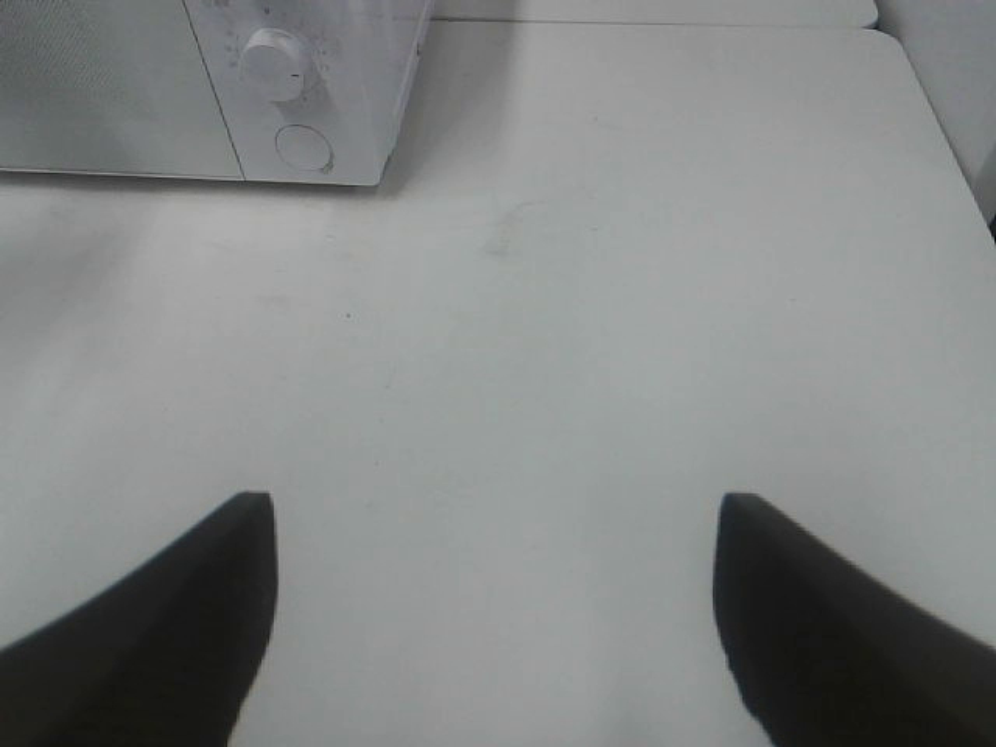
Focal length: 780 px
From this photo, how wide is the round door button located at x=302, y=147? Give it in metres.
0.035

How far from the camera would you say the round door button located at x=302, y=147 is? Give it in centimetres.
49.5

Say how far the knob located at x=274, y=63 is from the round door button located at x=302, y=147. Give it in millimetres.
69

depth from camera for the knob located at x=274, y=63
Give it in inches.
17.0

